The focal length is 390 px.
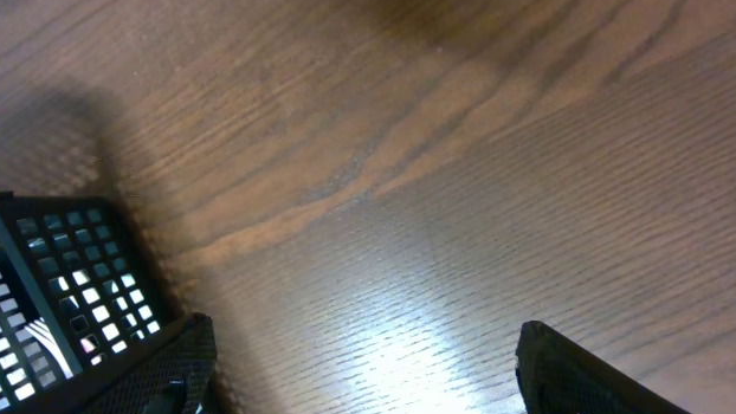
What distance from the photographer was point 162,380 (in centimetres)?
7.1

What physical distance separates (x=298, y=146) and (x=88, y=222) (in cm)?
14.4

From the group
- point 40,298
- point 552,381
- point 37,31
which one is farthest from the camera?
point 37,31

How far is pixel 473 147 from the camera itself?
0.23 metres

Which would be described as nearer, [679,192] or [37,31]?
[679,192]

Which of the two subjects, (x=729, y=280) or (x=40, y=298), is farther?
(x=729, y=280)

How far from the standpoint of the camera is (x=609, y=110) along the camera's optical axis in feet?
0.69

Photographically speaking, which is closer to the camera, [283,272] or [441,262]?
[441,262]

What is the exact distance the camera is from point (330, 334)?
0.26 meters

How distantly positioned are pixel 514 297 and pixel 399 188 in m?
0.10

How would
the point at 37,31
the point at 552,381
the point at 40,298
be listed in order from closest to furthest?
the point at 552,381 < the point at 40,298 < the point at 37,31

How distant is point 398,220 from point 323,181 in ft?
0.17

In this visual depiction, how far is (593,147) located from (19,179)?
0.40 metres

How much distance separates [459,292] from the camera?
239 millimetres

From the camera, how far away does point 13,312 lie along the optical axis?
27.4 cm

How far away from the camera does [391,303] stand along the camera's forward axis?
9.75 inches

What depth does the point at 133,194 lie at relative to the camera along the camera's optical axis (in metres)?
0.27

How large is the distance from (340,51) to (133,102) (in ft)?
0.49

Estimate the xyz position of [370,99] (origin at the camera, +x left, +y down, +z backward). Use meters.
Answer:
(-0.002, -0.065, -0.232)

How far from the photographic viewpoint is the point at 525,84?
0.707 ft

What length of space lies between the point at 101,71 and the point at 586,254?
33.7cm

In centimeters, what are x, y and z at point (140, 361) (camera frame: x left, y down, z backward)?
(4.2, 2.9, -7.0)

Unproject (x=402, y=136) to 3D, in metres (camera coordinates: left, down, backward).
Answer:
(-0.021, -0.042, -0.232)
